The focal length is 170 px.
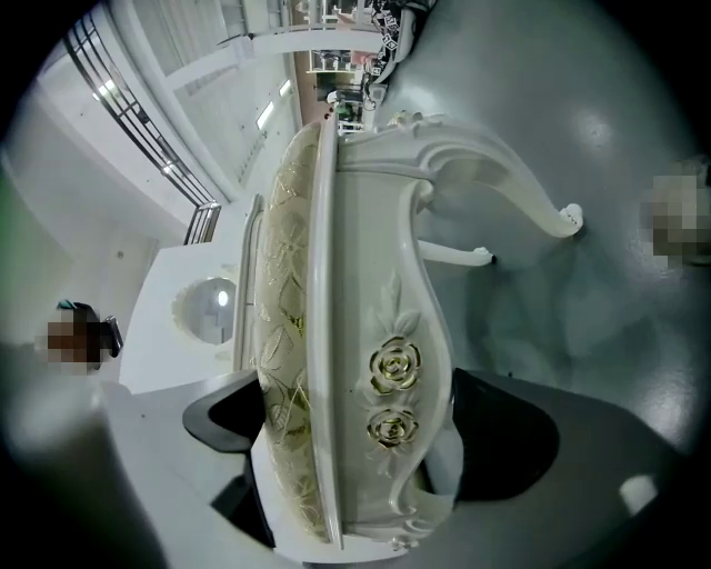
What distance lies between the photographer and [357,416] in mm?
78

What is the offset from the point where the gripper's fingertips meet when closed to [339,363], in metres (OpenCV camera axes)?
(-0.002, -0.015, -0.025)

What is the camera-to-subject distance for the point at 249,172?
283.1 centimetres

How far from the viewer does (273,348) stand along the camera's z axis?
7.8 cm

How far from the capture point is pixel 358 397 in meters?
0.08

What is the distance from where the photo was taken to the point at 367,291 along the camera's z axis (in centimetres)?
8.6

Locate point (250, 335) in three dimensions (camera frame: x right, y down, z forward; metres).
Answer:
(-0.372, 0.160, 0.526)

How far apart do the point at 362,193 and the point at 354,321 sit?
0.07 metres

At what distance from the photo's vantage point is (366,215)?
0.09m

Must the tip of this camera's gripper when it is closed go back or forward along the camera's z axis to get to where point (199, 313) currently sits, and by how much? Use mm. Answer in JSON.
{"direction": "forward", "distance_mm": 798}

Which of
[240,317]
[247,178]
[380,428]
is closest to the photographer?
[380,428]

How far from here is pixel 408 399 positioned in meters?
0.08

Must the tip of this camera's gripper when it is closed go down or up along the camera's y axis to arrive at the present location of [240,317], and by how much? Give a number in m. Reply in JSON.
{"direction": "down", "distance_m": 0.046}

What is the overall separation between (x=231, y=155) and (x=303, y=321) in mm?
3947

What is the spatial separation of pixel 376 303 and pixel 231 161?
3.88 meters

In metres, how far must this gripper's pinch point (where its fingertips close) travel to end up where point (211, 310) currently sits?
1.27

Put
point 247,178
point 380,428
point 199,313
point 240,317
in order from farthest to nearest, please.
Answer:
1. point 247,178
2. point 199,313
3. point 240,317
4. point 380,428

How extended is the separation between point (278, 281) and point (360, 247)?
0.154 ft

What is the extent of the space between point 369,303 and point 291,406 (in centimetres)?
6.8

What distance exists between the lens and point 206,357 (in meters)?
0.81

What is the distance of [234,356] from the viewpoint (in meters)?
0.49

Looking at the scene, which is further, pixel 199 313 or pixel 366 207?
pixel 199 313

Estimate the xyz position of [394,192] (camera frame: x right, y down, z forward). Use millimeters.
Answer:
(24, -59, 92)

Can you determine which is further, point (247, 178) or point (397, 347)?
point (247, 178)

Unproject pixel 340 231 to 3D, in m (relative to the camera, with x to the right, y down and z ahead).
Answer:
(-0.009, -0.032, 0.090)

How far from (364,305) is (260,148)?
16.836ft
